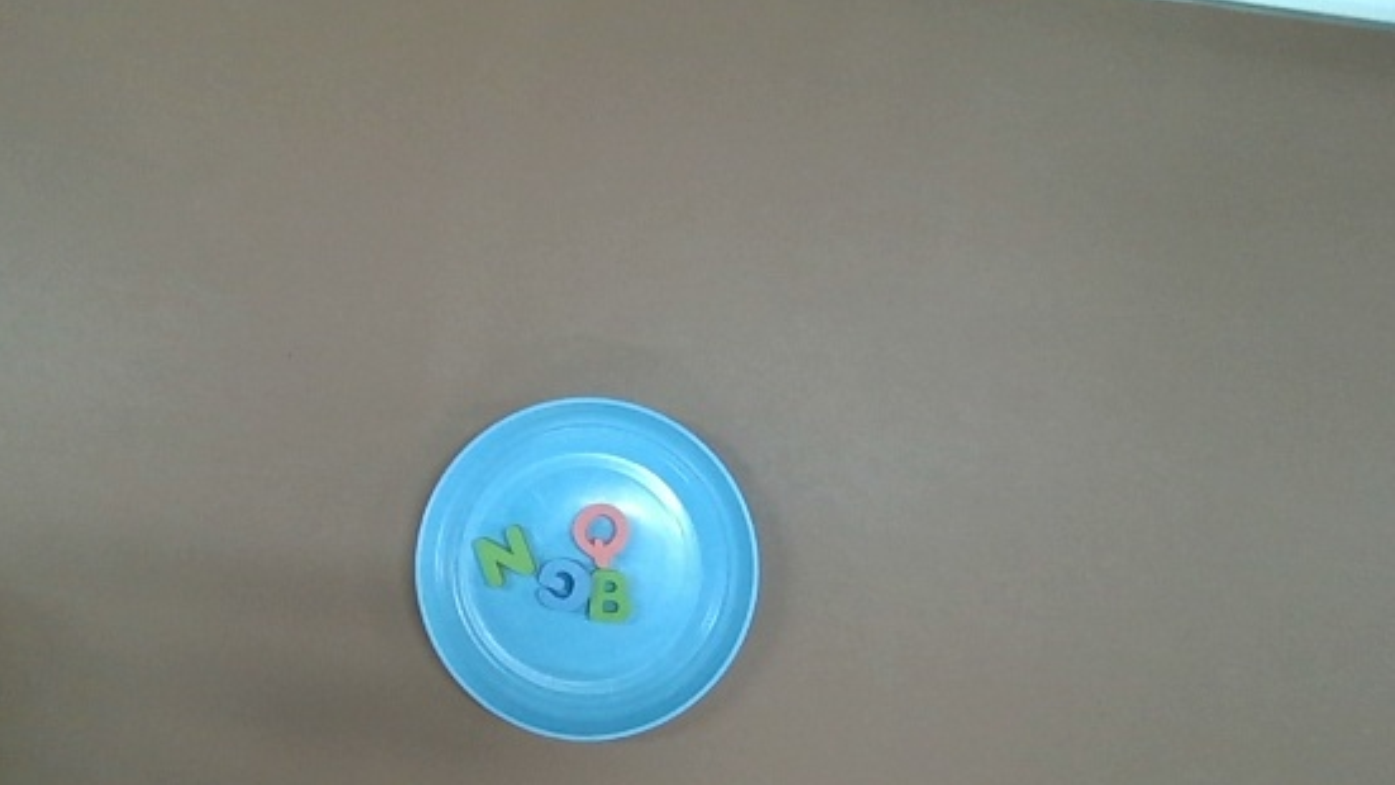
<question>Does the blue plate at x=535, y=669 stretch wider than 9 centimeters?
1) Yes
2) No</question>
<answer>1) Yes</answer>
